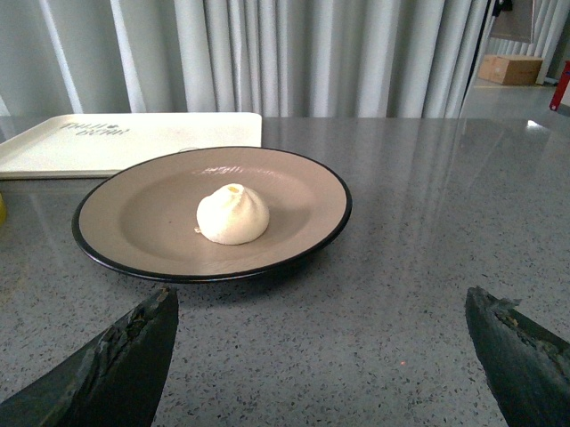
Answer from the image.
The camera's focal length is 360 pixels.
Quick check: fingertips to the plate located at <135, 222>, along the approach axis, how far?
To be level with the plate located at <135, 222>, the gripper must still advance 18.4 centimeters.
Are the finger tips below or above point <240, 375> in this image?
The finger tips appear above point <240, 375> in the image.
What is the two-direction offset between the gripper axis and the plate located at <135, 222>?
The sideways and vertical offset from the gripper's axis to the plate located at <135, 222> is 13.7 centimeters left and 8.6 centimeters down.
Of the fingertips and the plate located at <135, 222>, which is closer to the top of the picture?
The plate located at <135, 222> is closer to the top edge than the fingertips.
